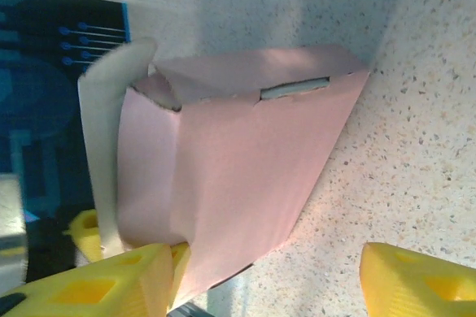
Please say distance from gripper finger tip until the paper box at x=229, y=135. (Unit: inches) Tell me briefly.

The distance from the fingertips to the paper box at x=229, y=135 is 2.8 inches.

